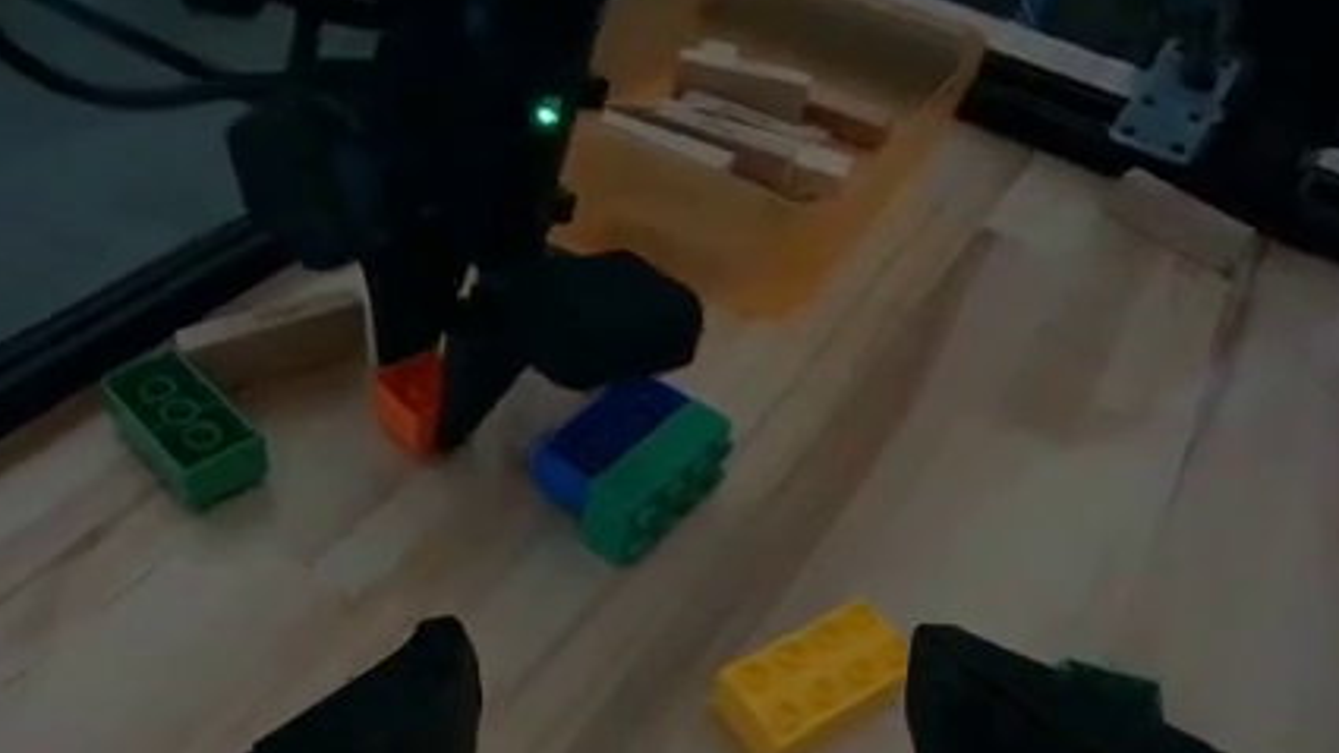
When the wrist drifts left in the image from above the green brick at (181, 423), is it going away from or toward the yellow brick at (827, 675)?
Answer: Away from.
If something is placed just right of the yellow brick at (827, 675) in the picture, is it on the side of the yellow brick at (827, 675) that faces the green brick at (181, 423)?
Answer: No.
